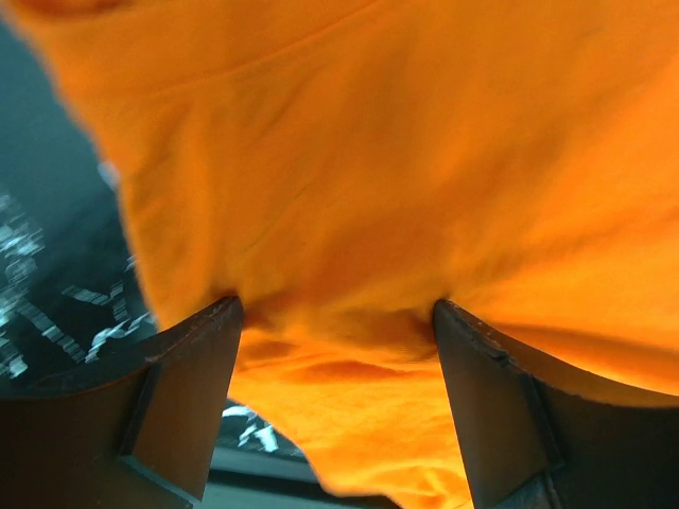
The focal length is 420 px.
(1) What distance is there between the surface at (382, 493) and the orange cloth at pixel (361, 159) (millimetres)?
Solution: 185 millimetres
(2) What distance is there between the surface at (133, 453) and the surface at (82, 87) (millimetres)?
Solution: 93 millimetres
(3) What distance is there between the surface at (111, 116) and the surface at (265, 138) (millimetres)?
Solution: 43 millimetres
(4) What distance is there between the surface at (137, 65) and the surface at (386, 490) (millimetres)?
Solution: 216 millimetres
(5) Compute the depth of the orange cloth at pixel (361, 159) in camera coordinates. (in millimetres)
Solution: 119 millimetres
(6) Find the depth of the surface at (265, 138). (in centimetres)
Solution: 11.8 centimetres
